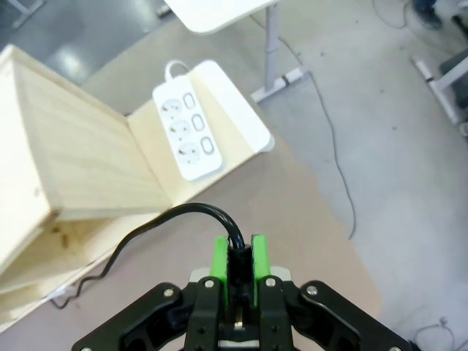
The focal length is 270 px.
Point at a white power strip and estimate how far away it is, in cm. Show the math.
Pixel: (195, 151)
Endpoints: (166, 136), (206, 119)
Apparent size = √((206 − 166)² + (136 − 119)²) = 43 px
Physical size ≈ 7.0 cm
Distance = focal length × physical size ÷ apparent size = 270 × 7.0 ÷ 43 = 44.0 cm
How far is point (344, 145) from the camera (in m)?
1.36
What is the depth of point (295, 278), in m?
0.46
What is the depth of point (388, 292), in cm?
124.5
